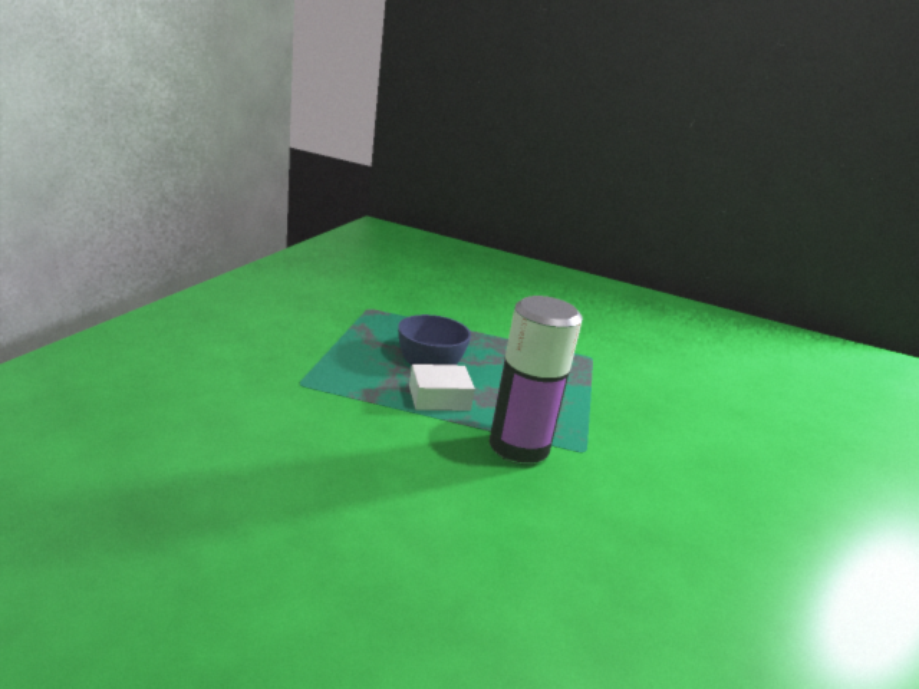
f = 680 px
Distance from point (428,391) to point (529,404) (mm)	112 mm
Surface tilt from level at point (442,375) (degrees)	0 deg
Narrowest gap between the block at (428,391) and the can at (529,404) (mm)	40 mm
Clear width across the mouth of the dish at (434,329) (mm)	71 mm
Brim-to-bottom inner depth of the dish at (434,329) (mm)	28 mm
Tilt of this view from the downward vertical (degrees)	64 deg
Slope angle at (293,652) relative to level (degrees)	0 deg
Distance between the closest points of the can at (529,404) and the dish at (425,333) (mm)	107 mm
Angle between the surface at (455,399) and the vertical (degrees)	0 deg
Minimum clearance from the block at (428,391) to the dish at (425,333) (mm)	23 mm
